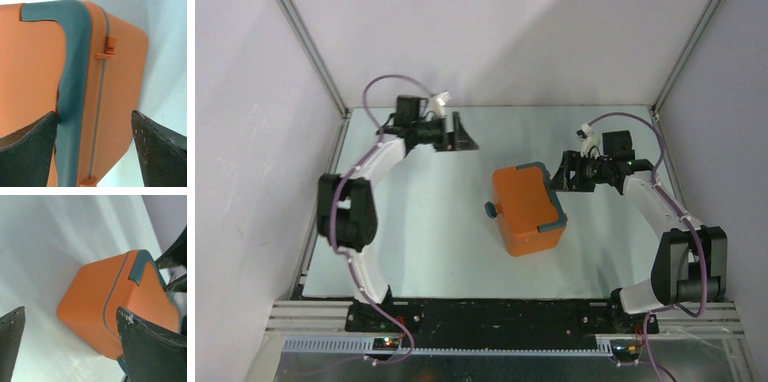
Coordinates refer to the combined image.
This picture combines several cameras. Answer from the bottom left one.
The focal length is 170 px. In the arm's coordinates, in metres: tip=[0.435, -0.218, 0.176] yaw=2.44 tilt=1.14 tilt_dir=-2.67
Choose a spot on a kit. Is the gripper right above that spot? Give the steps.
Kit: at (100, 300)
Where the gripper would land: (7, 309)
Gap right in the picture: about 0.108 m
Gap up in the picture: about 0.014 m
Picture right, in the arm's axes = (cos(yaw), sin(yaw)) = (cos(2.44), sin(2.44)) = (-0.764, 0.645)
Picture up, in the arm's axes = (-sin(yaw), cos(yaw)) = (-0.645, -0.764)
Move = gap right * picture right + gap up * picture up = 0.108 * (-0.764, 0.645) + 0.014 * (-0.645, -0.764) = (-0.092, 0.059) m
Goal = tip + move = (0.435, -0.218) + (-0.092, 0.059) = (0.343, -0.159) m
Distance to move = sqrt((-0.092)^2 + 0.059^2) = 0.109 m
Lined up (within 0.02 m)? 0.109 >= 0.02, so no
